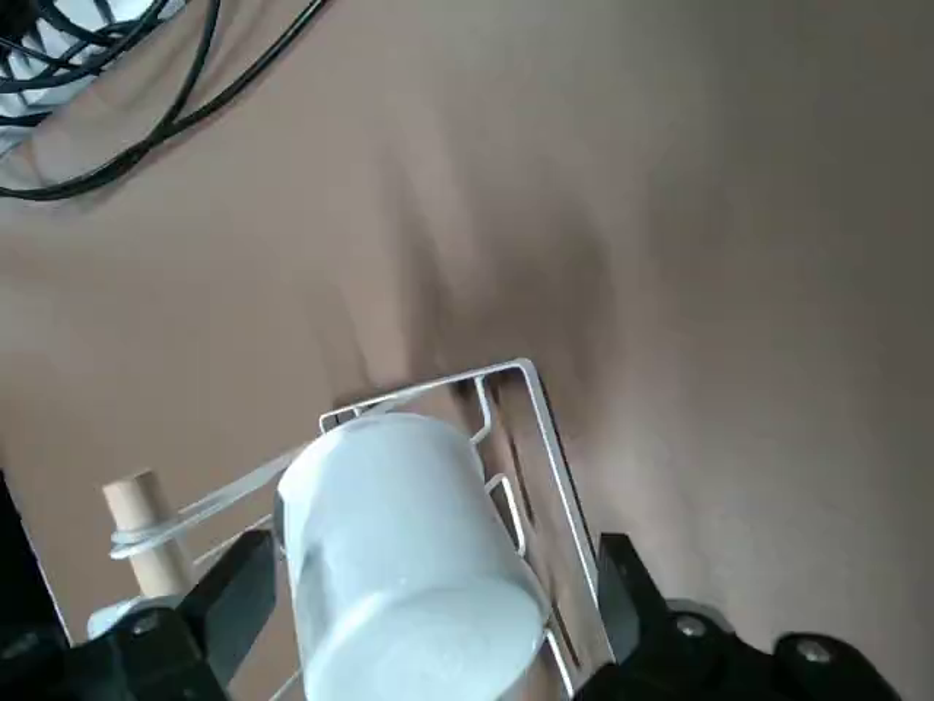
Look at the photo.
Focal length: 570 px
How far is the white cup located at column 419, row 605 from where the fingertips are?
1.0 inches.
